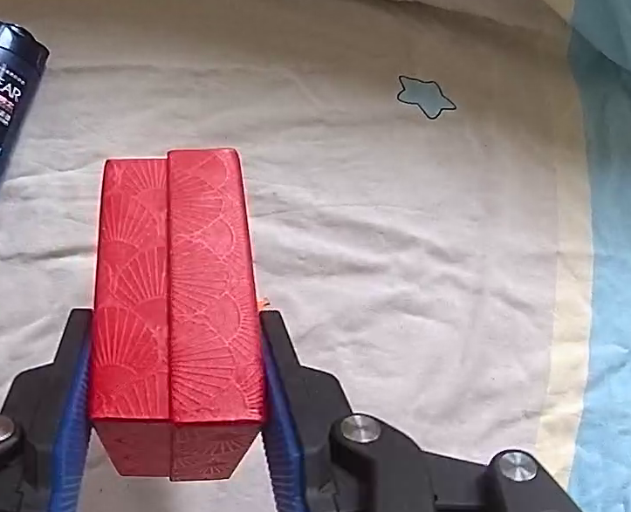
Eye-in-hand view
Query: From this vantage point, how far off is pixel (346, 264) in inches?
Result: 9.6 in
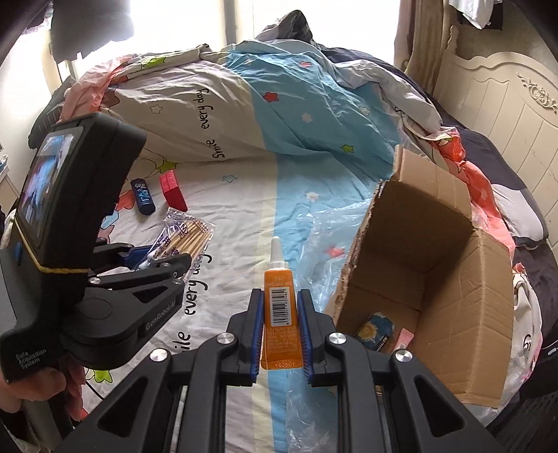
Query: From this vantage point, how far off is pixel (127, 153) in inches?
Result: 2.6 in
